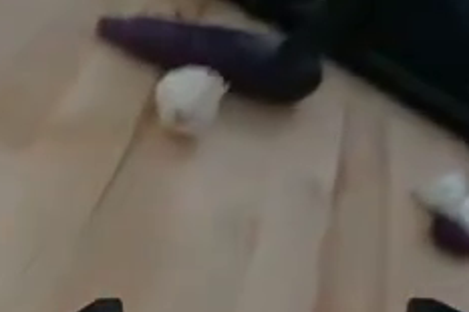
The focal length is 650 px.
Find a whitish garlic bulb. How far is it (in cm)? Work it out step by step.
Pixel: (192, 89)
Edge pixels: (175, 131), (199, 67)
Span in pixels = √((199 − 175)² + (131 − 67)²) = 68 px
True span ≈ 4.4 cm
Depth = focal length × true span ÷ span in pixels = 650 × 4.4 ÷ 68 = 42.1 cm
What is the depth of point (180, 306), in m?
0.330
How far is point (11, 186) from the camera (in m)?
0.327
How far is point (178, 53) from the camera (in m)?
0.437
